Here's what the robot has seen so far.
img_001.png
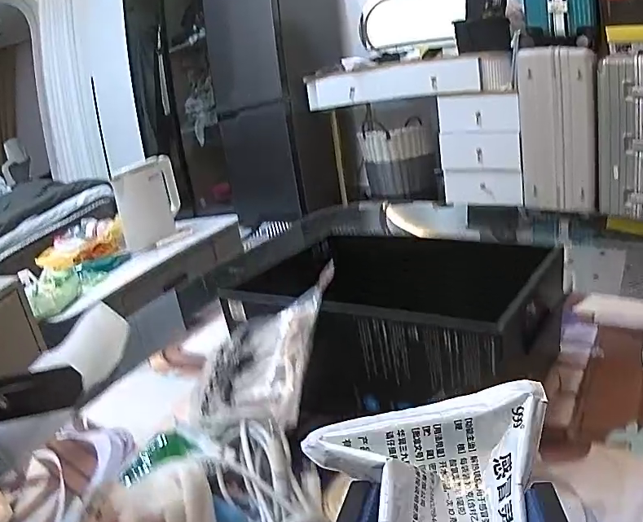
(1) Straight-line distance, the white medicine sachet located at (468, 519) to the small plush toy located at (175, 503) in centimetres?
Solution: 12.3cm
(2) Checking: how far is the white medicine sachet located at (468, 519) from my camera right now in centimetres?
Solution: 9.9cm
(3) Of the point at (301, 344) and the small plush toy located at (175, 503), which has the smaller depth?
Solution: the small plush toy located at (175, 503)
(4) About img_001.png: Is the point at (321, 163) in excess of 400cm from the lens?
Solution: no
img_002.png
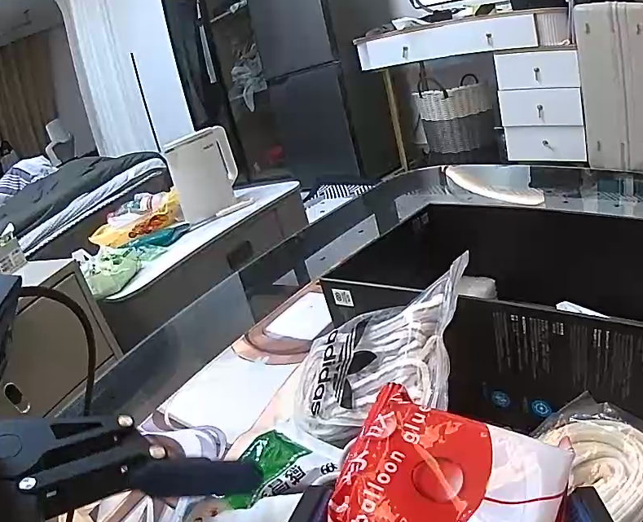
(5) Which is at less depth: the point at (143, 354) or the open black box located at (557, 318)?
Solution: the open black box located at (557, 318)
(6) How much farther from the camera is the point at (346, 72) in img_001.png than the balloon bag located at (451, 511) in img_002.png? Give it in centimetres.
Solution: 211.1cm
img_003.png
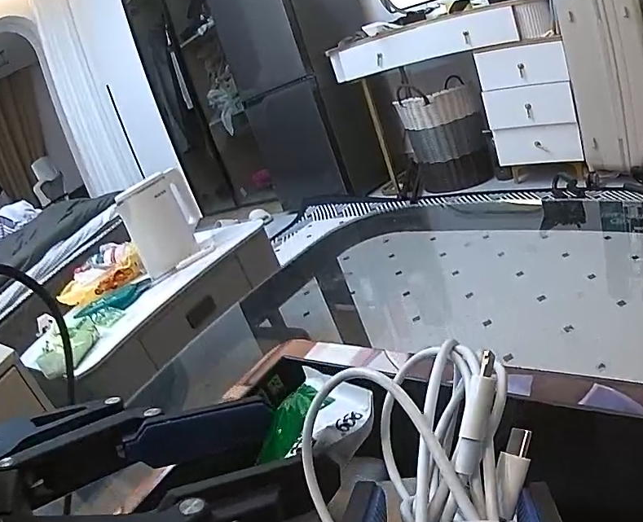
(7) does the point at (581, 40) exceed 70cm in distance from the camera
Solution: yes
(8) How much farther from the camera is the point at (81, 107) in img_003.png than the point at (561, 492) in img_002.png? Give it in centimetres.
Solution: 323.4cm
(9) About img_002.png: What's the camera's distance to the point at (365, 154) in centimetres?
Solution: 248.8cm
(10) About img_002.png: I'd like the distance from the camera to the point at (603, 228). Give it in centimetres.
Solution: 26.5cm
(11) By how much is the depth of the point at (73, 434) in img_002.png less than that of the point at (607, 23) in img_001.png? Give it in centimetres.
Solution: 137.0cm
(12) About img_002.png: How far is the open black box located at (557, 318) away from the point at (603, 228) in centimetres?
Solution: 11.6cm
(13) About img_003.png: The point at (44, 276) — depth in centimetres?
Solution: 166.4cm
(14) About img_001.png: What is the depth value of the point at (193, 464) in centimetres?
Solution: 18.6cm
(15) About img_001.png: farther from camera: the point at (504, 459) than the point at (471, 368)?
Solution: no
